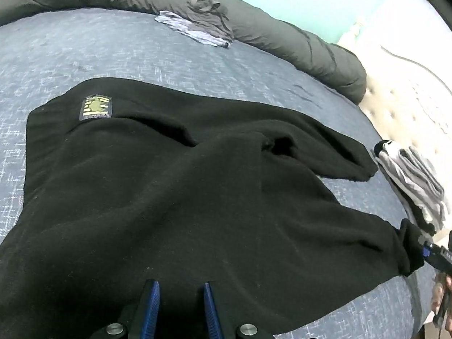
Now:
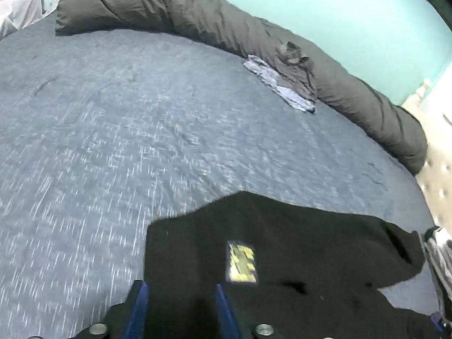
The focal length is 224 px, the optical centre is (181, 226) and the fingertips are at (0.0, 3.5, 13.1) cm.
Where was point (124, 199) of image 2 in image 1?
[22, 109]
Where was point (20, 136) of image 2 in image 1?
out of view
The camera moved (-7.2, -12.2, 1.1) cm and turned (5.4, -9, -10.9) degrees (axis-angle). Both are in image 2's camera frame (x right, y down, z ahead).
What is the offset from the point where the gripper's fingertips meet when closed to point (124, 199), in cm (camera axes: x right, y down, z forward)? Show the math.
In image 1: (22, 109)
Lens distortion: too large to triangulate
Depth ≈ 21.5 cm
Right of the camera ≈ -5.6 cm
Down from the camera ≈ -2.7 cm
From the fingertips = (right, down, depth) − fingertips = (-5.6, -2.7, 21.5) − (0.0, 3.5, 13.1) = (-5.6, -6.2, 8.4) cm
Between the fingers? no
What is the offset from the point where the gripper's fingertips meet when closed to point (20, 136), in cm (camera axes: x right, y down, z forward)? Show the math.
In image 1: out of view, so can't triangulate
Depth ≈ 21.2 cm
Right of the camera ≈ -20.3 cm
Down from the camera ≈ -11.5 cm
From the fingertips = (right, down, depth) − fingertips = (-20.3, -11.5, 21.2) − (0.0, 3.5, 13.1) = (-20.3, -15.0, 8.1) cm
Between the fingers? no
